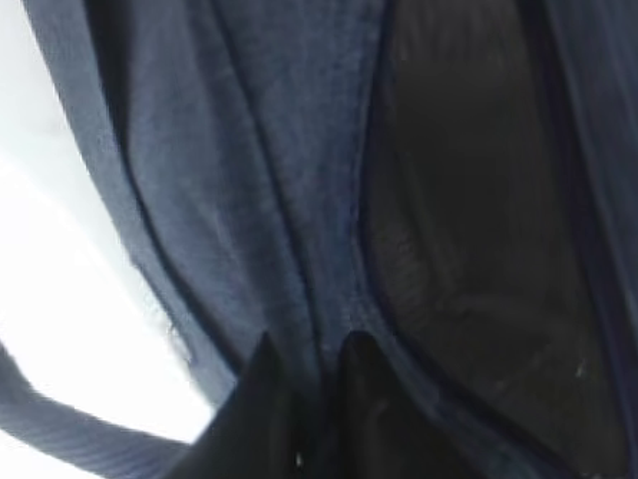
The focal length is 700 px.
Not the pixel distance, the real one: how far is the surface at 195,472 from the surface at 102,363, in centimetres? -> Roughly 22 centimetres.
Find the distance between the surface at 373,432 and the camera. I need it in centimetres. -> It's 9 centimetres away.
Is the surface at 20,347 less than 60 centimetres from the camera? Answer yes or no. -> yes
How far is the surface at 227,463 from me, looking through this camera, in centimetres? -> The camera is 8 centimetres from the surface at 227,463.
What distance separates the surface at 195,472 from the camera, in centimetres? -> Around 8 centimetres.
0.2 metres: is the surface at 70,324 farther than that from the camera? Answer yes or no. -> yes
